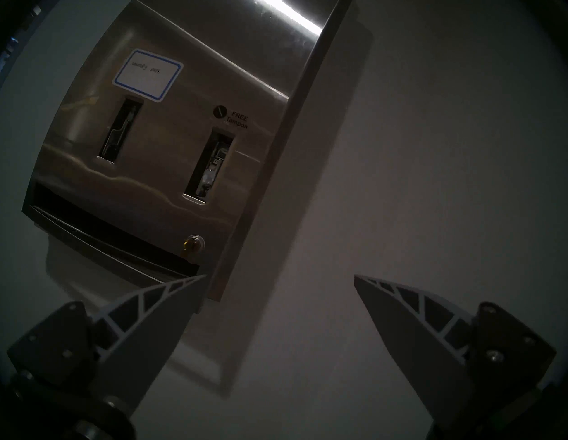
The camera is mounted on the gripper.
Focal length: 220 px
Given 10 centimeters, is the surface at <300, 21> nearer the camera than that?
No
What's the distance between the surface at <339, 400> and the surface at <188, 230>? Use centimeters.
40.5
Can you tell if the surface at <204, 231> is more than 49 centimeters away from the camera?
No
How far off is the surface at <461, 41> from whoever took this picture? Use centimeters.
40.8
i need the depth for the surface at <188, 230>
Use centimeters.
28.6
